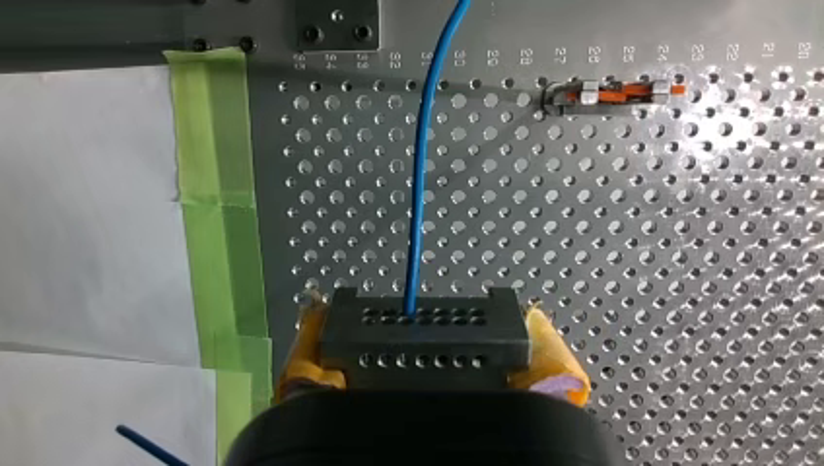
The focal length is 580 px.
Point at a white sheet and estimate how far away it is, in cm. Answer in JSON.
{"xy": [96, 290], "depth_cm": 41.5}
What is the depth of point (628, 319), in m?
0.39
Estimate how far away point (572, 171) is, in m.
0.37
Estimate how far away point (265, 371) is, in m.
0.42
